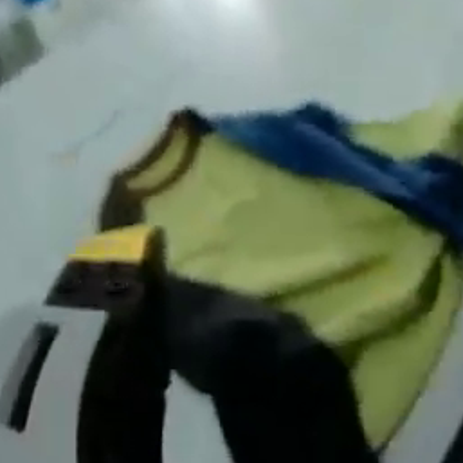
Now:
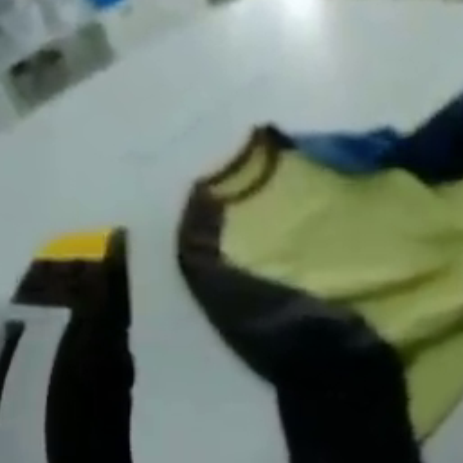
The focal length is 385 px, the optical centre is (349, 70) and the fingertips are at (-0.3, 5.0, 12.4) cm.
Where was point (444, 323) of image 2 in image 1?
[388, 316]
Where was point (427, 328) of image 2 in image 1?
[370, 323]
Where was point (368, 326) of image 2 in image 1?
[303, 325]
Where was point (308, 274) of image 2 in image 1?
[235, 270]
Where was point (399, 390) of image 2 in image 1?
[347, 394]
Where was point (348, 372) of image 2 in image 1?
[287, 378]
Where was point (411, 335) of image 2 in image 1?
[353, 332]
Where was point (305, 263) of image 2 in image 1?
[231, 258]
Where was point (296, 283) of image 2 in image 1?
[222, 281]
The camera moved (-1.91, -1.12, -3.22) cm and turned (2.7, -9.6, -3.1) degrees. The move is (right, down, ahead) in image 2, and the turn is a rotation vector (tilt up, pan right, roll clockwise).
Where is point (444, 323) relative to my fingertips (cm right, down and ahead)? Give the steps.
In image 1: (388, 316)
Lens distortion: too large to triangulate
Estimated depth: about 23.7 cm
Right of the camera: about 7.1 cm
Down from the camera: about 19.0 cm
From the fingertips = (right, down, depth) - fingertips = (7.1, 19.0, 23.7) - (-0.3, 5.0, 12.4) = (7.4, 14.0, 11.3) cm
Between the fingers? no
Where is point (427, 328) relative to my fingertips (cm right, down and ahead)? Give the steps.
In image 1: (370, 323)
Lens distortion: too large to triangulate
Estimated depth: about 23.6 cm
Right of the camera: about 5.9 cm
Down from the camera: about 19.4 cm
From the fingertips = (right, down, depth) - fingertips = (5.9, 19.4, 23.6) - (-0.3, 5.0, 12.4) = (6.2, 14.4, 11.2) cm
Between the fingers? no
